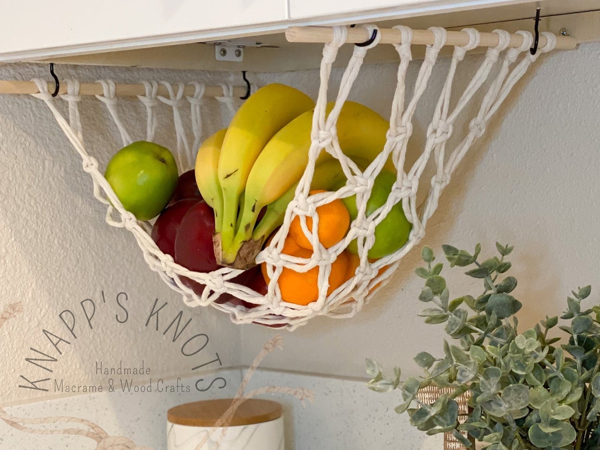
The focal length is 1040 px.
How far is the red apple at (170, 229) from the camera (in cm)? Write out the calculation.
Edges: (189, 198), (164, 253)
Physical size: about 5.7 cm
Size in pixels = sqrt((189 - 164)^2 + (253 - 198)^2) = 60 px
Distance = focal length * physical size / size in pixels = 1040 * 5.7 / 60 = 98.8 cm
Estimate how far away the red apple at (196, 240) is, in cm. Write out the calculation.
Edges: (196, 202), (201, 272)
Physical size: about 6.2 cm
Size in pixels = sqrt((201 - 196)^2 + (272 - 202)^2) = 70 px
Distance = focal length * physical size / size in pixels = 1040 * 6.2 / 70 = 92.1 cm
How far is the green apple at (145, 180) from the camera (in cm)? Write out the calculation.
Edges: (123, 147), (162, 210)
Physical size: about 7.1 cm
Size in pixels = sqrt((162 - 123)^2 + (210 - 147)^2) = 74 px
Distance = focal length * physical size / size in pixels = 1040 * 7.1 / 74 = 99.8 cm
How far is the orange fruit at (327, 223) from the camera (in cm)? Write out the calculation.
Edges: (289, 235), (348, 211)
Physical size: about 5.3 cm
Size in pixels = sqrt((348 - 289)^2 + (235 - 211)^2) = 64 px
Distance = focal length * physical size / size in pixels = 1040 * 5.3 / 64 = 86.1 cm
